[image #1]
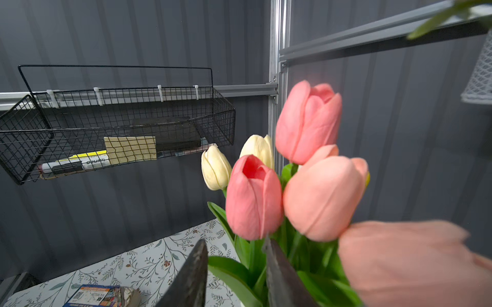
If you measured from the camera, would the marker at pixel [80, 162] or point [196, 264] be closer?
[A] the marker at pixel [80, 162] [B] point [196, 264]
[B]
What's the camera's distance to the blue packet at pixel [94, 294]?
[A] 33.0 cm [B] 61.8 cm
[A]
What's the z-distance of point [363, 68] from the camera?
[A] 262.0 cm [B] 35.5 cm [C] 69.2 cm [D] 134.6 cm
[B]
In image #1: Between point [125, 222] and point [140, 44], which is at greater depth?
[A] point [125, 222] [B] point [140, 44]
[A]
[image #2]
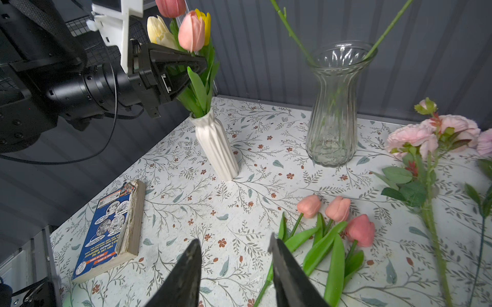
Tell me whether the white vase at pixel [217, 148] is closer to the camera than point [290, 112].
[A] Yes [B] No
[A]
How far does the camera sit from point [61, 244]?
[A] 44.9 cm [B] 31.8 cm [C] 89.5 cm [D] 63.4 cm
[A]
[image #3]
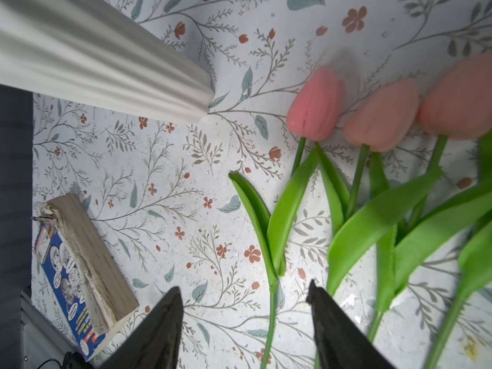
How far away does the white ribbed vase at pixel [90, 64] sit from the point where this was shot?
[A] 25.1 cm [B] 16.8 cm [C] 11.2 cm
[C]
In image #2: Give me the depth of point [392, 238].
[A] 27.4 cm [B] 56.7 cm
[A]
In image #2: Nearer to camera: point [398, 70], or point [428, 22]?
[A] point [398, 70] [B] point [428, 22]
[B]
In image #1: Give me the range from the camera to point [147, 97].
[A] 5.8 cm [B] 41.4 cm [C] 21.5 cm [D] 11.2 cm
[B]
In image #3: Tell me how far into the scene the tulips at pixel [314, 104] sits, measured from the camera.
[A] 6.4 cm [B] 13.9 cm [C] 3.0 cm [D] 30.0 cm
[B]
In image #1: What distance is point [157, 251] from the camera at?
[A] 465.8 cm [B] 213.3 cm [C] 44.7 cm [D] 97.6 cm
[C]
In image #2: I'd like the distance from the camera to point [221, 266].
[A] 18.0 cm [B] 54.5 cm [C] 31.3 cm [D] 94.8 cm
[C]
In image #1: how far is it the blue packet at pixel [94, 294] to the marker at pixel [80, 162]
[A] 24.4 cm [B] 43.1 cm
[A]
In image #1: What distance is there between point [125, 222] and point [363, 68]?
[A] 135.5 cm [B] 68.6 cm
[B]
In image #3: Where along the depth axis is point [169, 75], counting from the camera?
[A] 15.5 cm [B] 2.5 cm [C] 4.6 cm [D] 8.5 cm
[A]
